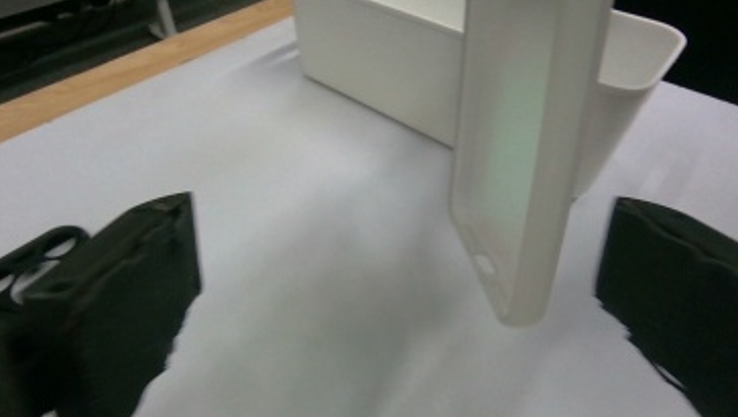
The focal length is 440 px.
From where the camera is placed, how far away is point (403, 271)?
0.864 ft

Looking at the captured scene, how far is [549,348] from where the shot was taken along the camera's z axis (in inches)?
9.21

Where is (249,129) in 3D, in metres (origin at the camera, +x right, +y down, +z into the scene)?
(-0.097, -0.064, 0.352)

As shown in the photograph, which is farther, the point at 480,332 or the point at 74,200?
the point at 74,200

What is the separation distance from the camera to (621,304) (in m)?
0.086

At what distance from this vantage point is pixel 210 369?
0.220m

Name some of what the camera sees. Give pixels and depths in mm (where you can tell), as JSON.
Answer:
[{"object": "case", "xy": [521, 139]}, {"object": "tray", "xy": [385, 47], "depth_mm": 317}]

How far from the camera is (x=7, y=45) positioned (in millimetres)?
1665

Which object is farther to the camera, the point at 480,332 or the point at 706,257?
the point at 480,332

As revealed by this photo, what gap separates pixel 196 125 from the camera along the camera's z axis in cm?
35.4

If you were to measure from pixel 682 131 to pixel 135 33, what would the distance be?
6.483 ft

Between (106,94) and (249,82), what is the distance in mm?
145

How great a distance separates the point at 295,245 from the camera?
0.274 meters

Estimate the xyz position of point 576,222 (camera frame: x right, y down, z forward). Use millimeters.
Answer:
(137, 9, 294)

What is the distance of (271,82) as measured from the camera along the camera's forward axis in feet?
1.316

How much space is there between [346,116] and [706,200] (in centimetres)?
27.0

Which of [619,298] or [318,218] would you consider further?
[318,218]

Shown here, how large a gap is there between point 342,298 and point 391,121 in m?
0.170
